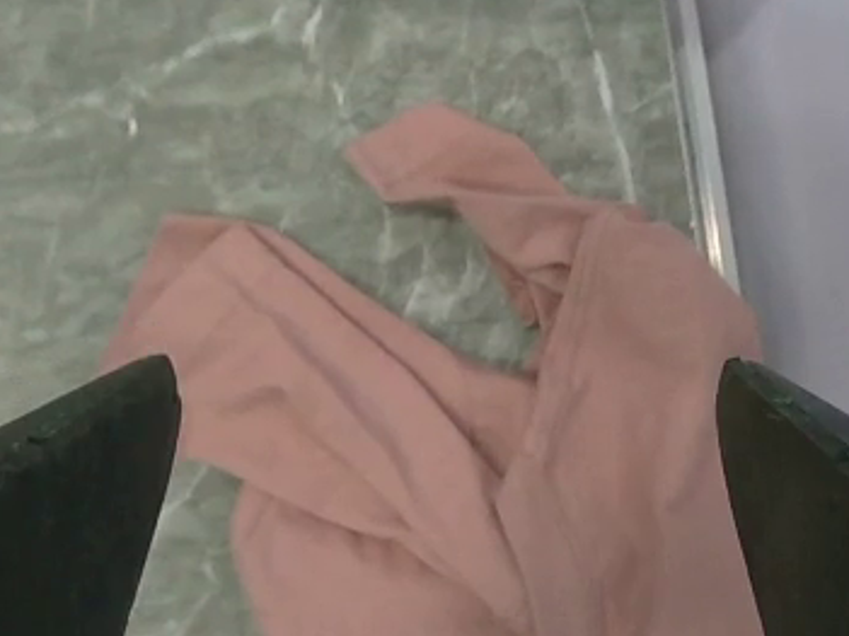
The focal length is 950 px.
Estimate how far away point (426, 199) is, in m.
0.434
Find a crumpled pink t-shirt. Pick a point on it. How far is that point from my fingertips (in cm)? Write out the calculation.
Where the fingertips would meet: at (441, 381), depth ≈ 14.9 cm
Crumpled pink t-shirt: at (482, 509), depth ≈ 38.4 cm
Ahead = object depth − fingertip depth = 38.4 − 14.9 = 23.5 cm
Right of the fingertips ≈ 0.8 cm
Down from the fingertips ≈ 8.1 cm
Total distance = √(ahead² + right² + down²) = √(23.5² + 0.8² + 8.1²) = 24.9 cm
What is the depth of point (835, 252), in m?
0.446
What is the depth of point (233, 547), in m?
0.389
